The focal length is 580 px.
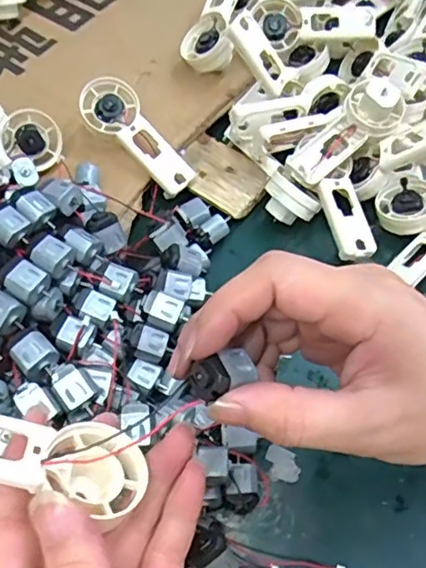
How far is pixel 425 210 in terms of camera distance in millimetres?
382

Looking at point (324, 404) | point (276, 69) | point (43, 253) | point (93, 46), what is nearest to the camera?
point (324, 404)

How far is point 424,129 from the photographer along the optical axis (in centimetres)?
37.7

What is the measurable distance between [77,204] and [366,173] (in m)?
0.19

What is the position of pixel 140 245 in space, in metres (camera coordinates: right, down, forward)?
(-0.049, -0.026, 0.397)

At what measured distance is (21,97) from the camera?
0.45 metres

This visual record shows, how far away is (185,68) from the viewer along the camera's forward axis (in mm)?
447

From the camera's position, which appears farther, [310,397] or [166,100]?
[166,100]

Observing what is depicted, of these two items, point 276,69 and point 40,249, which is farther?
point 276,69

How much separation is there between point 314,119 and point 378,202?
2.81 inches

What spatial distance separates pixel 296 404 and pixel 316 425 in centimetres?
1.0

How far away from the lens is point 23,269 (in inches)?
12.12

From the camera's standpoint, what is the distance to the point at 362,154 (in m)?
0.41

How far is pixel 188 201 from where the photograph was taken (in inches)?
15.95

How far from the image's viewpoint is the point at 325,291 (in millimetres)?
206

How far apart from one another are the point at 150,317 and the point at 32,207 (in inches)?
3.63

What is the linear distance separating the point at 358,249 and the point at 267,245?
0.07 m

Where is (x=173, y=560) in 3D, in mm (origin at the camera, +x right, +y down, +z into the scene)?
(-16, 109, 223)

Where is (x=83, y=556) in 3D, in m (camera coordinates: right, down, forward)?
(-0.042, 0.088, 0.183)

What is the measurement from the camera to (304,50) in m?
0.45

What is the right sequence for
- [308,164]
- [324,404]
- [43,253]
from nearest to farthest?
[324,404]
[43,253]
[308,164]

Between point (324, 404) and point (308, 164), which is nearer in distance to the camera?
point (324, 404)

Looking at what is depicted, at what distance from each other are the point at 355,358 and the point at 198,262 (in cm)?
16.5
